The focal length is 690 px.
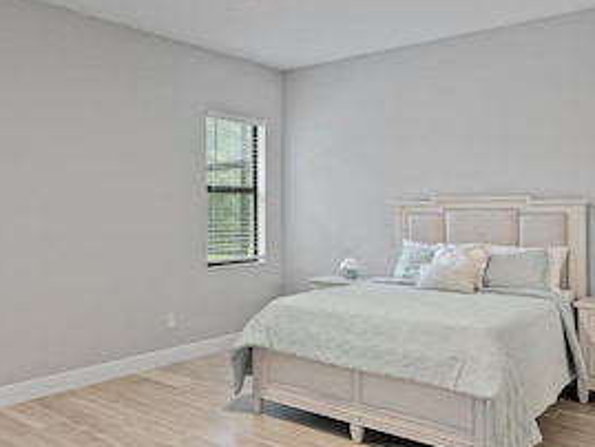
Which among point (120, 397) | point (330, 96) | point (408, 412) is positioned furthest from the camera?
point (330, 96)

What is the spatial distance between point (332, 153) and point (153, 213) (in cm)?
184

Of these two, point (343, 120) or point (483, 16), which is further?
point (343, 120)

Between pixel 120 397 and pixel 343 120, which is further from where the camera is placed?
pixel 343 120

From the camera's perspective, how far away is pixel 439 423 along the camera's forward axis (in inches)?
140

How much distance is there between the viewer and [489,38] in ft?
17.5

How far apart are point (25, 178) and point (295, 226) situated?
2.84 meters

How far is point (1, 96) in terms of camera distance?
4.22 metres

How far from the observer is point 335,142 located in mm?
6270

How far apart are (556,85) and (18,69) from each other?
3723 millimetres

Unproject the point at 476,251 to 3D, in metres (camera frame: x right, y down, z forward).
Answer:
(1.21, 0.18, 4.83)

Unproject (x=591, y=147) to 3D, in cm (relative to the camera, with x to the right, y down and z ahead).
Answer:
(202, -54, 492)

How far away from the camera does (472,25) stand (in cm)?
520

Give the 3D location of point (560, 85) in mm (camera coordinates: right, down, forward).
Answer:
(1858, -992, 5036)

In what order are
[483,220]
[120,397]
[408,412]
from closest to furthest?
1. [408,412]
2. [120,397]
3. [483,220]

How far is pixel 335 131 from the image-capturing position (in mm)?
6267

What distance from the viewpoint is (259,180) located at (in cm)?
645

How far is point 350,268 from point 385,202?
654 mm

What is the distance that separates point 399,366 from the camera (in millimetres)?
3629

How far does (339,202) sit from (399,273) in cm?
120

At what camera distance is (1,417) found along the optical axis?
13.3ft

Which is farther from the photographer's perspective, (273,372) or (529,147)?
(529,147)

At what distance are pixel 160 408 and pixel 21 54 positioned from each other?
8.01 ft
